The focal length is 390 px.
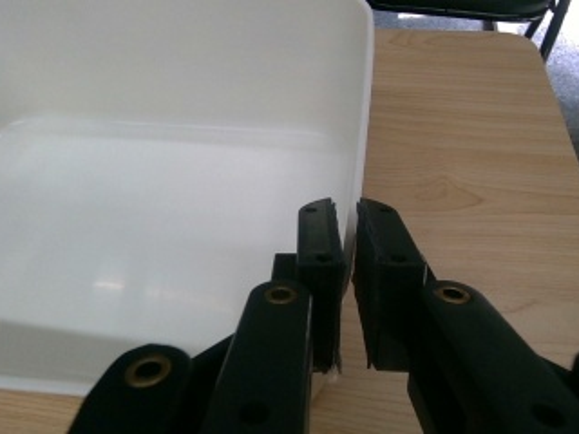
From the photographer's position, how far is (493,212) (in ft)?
0.722

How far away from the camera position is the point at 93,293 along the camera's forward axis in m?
0.212

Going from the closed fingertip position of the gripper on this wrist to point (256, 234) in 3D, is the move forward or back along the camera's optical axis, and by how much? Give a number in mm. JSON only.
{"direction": "forward", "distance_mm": 111}

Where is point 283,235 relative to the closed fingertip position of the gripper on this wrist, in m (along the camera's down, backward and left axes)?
(0.004, -0.107, 0.017)

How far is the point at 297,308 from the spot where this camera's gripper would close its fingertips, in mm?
46

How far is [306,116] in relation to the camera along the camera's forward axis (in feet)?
0.835

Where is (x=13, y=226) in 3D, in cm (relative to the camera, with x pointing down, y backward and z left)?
(0.6, -24.2, 16.6)

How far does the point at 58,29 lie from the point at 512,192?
0.294 meters

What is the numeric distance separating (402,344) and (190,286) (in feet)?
0.493

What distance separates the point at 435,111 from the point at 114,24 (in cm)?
21.5

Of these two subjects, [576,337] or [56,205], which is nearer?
[576,337]

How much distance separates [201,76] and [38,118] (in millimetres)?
140

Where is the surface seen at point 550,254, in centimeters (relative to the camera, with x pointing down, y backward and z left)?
(2.0, -20.0, -13.8)

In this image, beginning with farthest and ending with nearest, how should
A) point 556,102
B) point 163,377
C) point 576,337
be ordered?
point 556,102
point 576,337
point 163,377

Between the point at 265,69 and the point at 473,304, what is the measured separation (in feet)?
0.673

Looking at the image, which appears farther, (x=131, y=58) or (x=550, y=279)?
(x=131, y=58)

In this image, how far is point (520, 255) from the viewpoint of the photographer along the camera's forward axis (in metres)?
0.202

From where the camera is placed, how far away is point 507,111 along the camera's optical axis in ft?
0.886

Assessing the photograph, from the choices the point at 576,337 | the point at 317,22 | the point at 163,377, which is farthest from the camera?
the point at 317,22

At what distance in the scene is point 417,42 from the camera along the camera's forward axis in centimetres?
33.0

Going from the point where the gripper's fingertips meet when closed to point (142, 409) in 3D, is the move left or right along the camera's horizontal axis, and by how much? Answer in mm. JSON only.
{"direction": "left", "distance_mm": 33}

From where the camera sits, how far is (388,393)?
0.170m

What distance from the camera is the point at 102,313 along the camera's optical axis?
0.204m

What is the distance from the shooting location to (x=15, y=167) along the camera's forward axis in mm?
272

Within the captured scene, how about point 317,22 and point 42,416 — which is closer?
point 42,416

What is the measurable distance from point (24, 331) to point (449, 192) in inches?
9.50

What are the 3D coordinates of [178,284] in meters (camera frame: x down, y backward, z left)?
(0.036, -0.210, 0.058)
